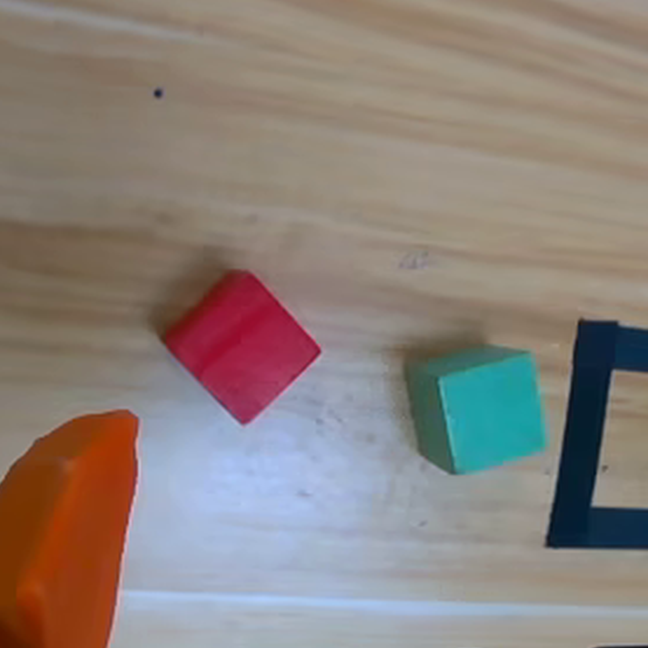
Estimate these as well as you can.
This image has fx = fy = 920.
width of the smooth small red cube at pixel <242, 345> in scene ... 0.039 meters.
